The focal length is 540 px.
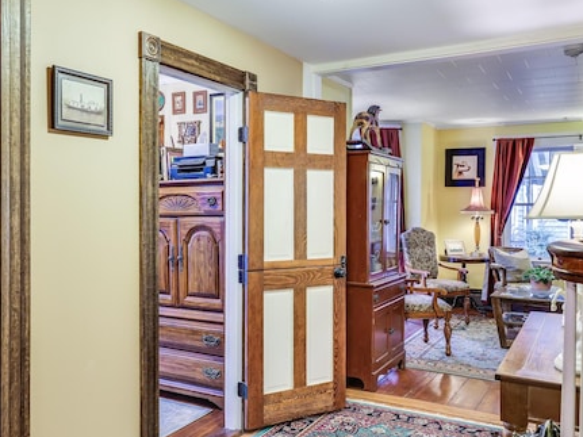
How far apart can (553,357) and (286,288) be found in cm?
154

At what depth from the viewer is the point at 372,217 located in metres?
4.00

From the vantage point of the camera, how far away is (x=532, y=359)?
2.20 metres

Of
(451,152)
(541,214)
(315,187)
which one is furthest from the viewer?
(451,152)

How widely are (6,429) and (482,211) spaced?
6388 mm

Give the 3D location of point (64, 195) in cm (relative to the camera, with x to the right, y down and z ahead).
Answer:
(-91, -9, 214)

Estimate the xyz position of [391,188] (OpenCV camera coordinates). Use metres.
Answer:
(0.81, -0.24, 4.38)

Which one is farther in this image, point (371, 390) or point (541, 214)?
point (371, 390)

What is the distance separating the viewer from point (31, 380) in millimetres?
2004

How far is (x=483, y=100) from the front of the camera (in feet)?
18.4

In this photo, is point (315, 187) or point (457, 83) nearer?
point (315, 187)

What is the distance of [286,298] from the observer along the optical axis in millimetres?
3290

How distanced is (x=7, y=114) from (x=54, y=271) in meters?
0.62

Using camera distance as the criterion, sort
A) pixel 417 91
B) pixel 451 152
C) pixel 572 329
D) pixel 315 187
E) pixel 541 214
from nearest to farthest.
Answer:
pixel 572 329 → pixel 541 214 → pixel 315 187 → pixel 417 91 → pixel 451 152

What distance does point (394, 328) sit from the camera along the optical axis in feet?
14.1

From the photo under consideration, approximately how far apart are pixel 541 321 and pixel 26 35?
278 cm

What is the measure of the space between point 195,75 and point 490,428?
8.68 ft

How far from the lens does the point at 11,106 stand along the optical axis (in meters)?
1.90

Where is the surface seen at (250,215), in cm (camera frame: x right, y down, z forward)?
(-24, -2, 316)

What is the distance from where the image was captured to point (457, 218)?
24.6 feet

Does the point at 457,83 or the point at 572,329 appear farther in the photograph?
the point at 457,83

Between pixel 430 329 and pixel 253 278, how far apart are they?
3460mm

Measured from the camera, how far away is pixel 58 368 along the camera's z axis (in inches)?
83.4
